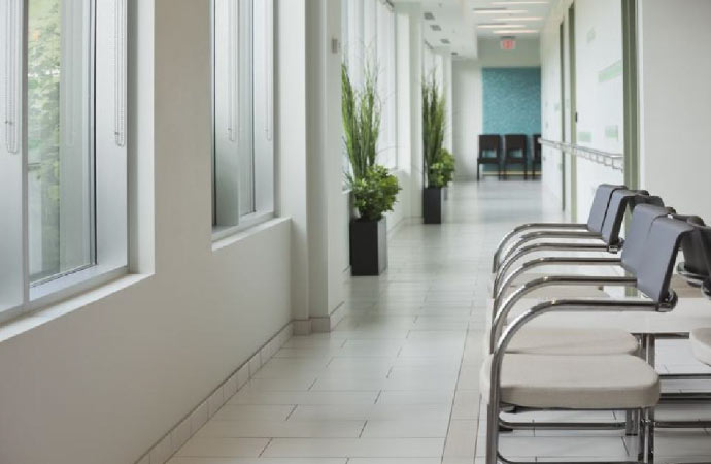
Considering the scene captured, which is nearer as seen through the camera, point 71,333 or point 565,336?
point 71,333

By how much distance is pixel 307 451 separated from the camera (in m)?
4.01

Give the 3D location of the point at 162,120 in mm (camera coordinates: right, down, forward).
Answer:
(-679, -393, 3930)

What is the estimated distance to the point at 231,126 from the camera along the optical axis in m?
5.57

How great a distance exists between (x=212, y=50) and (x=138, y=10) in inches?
64.6

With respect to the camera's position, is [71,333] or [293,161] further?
[293,161]

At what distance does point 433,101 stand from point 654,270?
12257 mm

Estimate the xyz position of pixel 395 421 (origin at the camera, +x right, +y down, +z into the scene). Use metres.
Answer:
(0.16, 0.75, 4.43)

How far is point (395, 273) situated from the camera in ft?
31.2

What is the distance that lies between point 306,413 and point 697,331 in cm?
186

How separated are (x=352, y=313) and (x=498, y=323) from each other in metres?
4.01

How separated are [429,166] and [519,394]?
12320 mm

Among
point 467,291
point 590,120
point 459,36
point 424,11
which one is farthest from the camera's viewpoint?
point 459,36

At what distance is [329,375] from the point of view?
5352mm

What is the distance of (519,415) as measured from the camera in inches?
176

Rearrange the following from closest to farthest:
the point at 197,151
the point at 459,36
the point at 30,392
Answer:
the point at 30,392
the point at 197,151
the point at 459,36

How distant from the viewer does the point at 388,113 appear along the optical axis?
46.0 feet

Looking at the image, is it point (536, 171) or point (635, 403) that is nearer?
point (635, 403)

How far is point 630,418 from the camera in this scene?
402 cm

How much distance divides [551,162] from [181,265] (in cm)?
1627

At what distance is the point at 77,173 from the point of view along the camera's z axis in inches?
141

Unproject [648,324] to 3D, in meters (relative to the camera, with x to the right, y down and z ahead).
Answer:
(1.06, 0.33, 4.04)

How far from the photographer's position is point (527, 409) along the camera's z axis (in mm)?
3010
